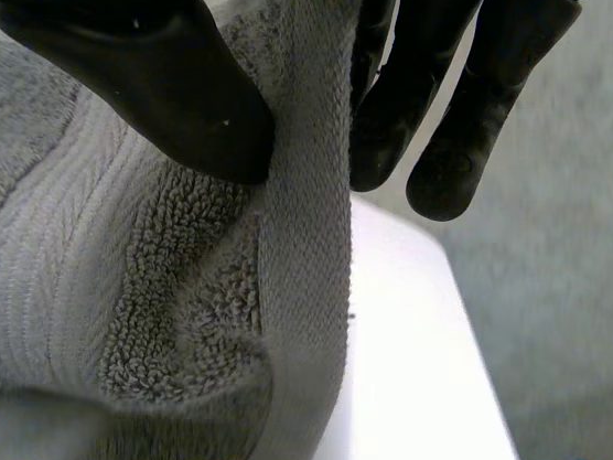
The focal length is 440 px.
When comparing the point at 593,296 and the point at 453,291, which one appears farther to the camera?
the point at 593,296

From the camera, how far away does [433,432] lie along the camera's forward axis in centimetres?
28.8

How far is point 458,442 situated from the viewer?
292 millimetres

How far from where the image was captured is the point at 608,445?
2.511 feet

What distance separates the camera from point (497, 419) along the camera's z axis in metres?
0.336

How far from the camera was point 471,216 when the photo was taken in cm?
62.8

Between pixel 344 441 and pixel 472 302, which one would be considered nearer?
pixel 344 441

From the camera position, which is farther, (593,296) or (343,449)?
(593,296)

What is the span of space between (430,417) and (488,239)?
401 millimetres

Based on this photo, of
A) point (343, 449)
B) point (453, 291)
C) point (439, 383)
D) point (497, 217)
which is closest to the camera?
point (343, 449)

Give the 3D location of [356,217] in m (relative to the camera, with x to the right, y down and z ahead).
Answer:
(0.066, -0.016, 0.570)

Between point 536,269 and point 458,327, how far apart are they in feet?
0.948

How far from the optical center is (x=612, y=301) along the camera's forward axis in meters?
0.652

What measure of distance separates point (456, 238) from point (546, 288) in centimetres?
16.0

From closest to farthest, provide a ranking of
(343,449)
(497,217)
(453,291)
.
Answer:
(343,449)
(453,291)
(497,217)

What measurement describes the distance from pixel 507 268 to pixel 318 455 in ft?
1.700

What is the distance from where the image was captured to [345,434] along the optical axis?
9.89 inches

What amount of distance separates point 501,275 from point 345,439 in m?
0.495

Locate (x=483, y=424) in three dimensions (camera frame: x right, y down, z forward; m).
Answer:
(0.131, 0.143, 0.322)

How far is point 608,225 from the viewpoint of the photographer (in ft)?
1.988

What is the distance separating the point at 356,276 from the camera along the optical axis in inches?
16.78

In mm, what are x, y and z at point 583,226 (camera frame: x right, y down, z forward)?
(392, -5, 611)

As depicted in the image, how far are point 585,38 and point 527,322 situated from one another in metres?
0.414
